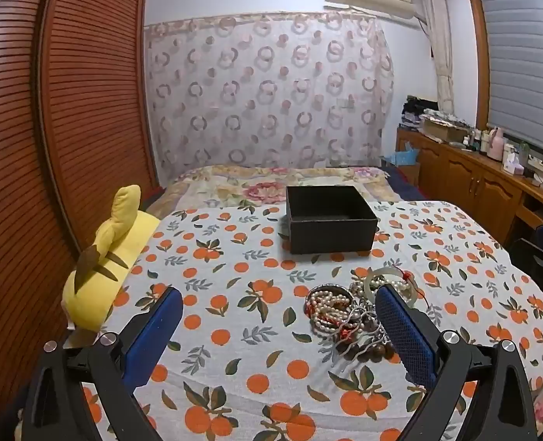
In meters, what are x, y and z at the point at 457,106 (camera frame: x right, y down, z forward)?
(1.706, -1.060, 1.517)

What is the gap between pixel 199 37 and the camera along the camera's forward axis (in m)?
1.61

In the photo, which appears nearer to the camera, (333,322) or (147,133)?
(333,322)

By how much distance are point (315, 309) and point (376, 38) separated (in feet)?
8.11

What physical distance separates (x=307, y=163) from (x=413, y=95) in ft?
4.49

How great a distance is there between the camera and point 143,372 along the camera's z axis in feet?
0.21

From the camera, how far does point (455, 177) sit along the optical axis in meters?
1.34

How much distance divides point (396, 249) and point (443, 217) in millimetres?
200

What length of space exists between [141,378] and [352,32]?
98.26 inches

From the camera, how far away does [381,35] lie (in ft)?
5.23

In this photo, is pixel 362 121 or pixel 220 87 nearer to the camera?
pixel 220 87

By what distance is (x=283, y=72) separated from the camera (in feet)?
6.00

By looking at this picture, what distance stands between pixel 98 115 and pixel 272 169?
1.10m

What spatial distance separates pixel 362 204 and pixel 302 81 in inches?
76.14

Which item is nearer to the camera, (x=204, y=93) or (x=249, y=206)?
(x=249, y=206)

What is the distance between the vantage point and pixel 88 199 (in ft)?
2.26

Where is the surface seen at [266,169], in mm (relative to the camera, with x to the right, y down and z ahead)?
(-35, -336, 1540)

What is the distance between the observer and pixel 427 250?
1.099 feet

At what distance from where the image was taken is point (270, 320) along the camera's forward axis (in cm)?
25.0

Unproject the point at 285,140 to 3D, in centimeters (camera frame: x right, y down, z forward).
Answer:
(12.9, -74.6, 213.8)

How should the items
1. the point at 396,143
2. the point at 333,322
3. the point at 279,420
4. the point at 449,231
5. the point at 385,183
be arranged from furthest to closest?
1. the point at 396,143
2. the point at 385,183
3. the point at 449,231
4. the point at 333,322
5. the point at 279,420

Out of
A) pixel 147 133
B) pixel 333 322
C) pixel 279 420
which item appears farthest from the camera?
pixel 147 133

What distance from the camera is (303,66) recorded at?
1803mm
